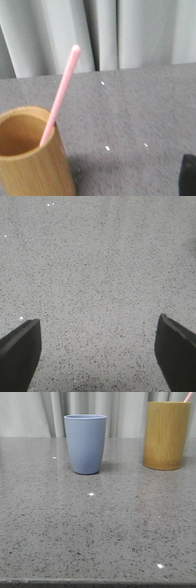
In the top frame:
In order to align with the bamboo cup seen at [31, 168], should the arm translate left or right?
Left
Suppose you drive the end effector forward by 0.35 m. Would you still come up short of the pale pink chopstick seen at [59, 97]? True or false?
False
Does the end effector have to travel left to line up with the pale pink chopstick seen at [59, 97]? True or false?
True
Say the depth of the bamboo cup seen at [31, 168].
0.274 m
